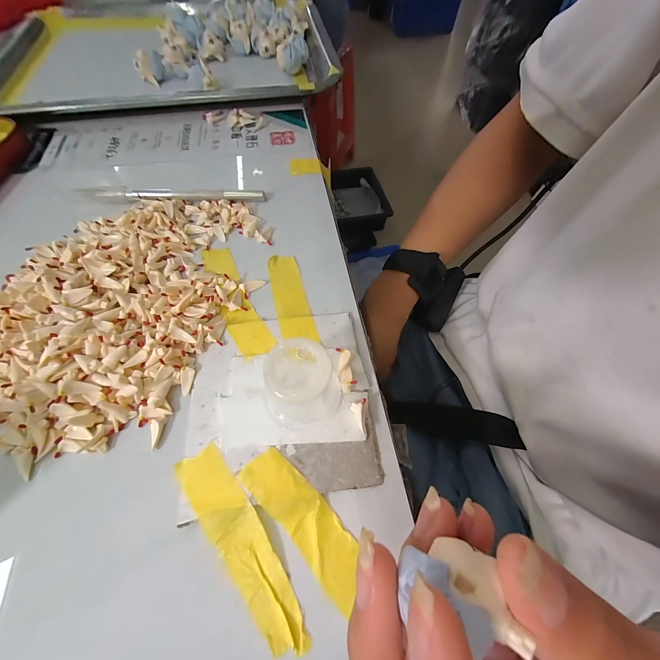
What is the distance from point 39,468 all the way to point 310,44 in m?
0.486

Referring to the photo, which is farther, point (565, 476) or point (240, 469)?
point (565, 476)

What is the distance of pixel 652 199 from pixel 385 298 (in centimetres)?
17.3

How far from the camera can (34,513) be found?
123mm

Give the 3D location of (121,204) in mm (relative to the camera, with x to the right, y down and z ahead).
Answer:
(-158, -95, 212)

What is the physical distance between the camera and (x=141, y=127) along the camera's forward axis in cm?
26.2

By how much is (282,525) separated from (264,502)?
0.012 m

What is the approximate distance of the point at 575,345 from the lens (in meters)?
0.181

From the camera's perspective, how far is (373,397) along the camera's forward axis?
14.8 cm

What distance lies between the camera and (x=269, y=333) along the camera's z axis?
0.162 meters

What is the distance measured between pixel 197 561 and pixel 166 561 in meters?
0.014

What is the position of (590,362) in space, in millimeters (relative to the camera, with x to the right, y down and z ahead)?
(162, 20, 174)

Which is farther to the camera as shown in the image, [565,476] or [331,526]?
[565,476]

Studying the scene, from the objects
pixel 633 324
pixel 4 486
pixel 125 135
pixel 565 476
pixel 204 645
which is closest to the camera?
pixel 204 645

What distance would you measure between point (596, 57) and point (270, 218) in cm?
22.0

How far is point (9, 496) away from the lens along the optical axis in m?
0.125

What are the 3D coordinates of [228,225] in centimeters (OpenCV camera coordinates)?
(-7.3, -7.5, 20.0)

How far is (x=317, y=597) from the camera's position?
110 millimetres

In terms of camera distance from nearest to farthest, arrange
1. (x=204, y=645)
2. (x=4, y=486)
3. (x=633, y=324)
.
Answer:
(x=204, y=645) < (x=4, y=486) < (x=633, y=324)

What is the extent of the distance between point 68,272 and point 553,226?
0.324m

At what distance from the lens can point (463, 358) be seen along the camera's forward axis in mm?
280

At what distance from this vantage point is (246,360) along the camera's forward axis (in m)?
0.152

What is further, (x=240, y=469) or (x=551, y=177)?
(x=551, y=177)
